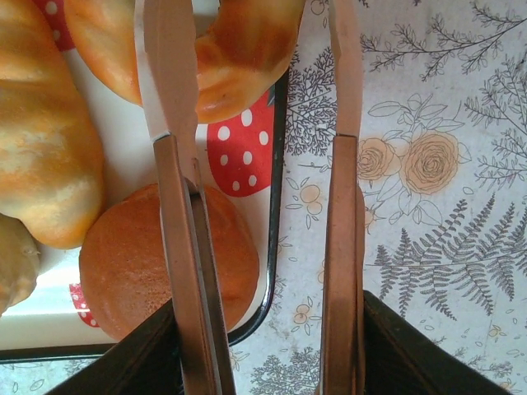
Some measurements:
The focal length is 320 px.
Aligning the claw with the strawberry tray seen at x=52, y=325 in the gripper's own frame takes 0.13 m left and 0.09 m down.
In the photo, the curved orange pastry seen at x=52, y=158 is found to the left of the gripper.
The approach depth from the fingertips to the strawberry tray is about 0.07 m.
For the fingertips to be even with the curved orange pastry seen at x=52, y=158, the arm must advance 0.06 m.
